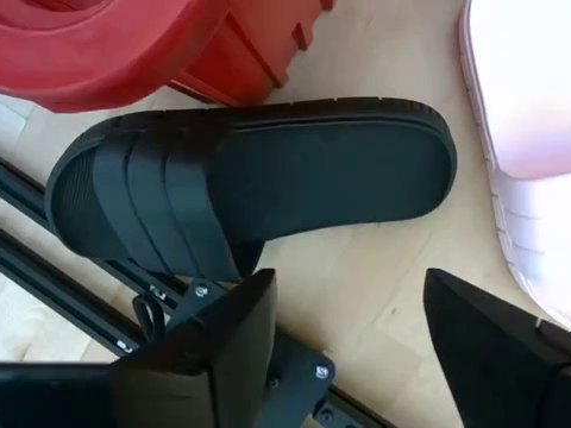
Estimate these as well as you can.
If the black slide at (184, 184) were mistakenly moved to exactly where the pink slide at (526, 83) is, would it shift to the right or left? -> right
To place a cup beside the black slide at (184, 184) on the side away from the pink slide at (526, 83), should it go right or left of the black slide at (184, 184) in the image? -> left
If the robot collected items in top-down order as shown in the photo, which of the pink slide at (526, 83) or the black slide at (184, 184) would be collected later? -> the black slide
